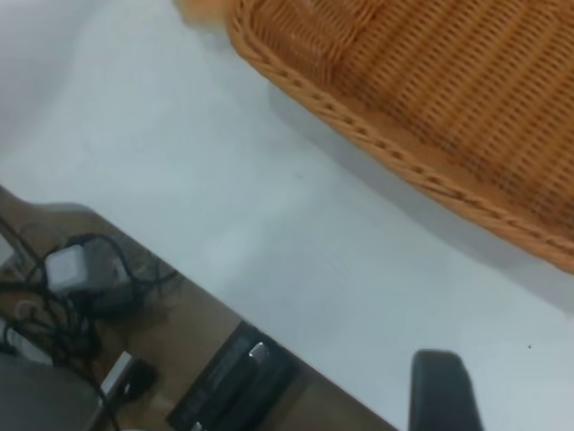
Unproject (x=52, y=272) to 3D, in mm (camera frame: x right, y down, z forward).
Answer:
(-439, 108, 1421)

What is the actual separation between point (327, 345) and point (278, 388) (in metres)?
0.93

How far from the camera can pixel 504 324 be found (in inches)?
17.58

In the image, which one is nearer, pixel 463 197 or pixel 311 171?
pixel 463 197

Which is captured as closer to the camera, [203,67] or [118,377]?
[203,67]

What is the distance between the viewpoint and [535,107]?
1.540 feet

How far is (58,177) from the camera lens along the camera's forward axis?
57.2cm

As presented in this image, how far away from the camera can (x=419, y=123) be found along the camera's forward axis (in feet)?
1.60

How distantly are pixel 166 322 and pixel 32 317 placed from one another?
29.2 cm

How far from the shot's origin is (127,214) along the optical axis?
0.55 m

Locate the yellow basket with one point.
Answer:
[408,149]

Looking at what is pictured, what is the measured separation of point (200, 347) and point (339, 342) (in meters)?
1.04

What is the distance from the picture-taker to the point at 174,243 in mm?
527

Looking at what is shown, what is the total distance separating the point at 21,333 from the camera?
154.7cm

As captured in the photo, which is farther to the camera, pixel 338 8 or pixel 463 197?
pixel 338 8

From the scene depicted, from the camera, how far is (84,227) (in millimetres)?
1631

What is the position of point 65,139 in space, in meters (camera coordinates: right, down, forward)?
(-0.170, -0.058, 0.582)

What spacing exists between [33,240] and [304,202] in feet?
4.22
